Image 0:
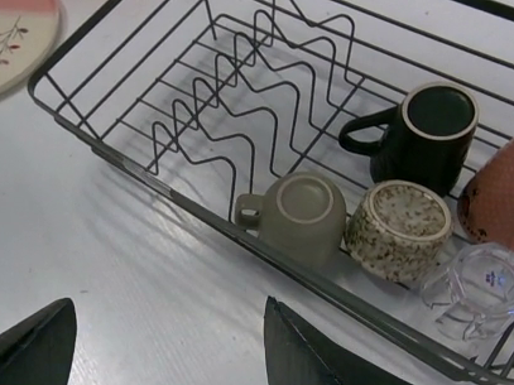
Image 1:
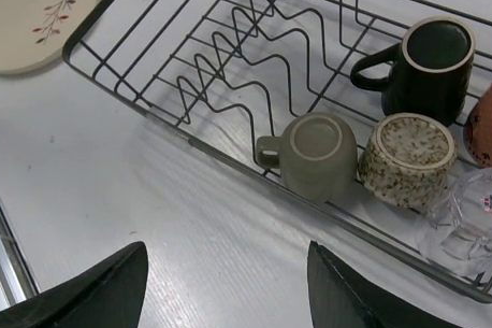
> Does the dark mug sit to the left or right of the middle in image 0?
Right.
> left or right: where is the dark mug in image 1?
Right.
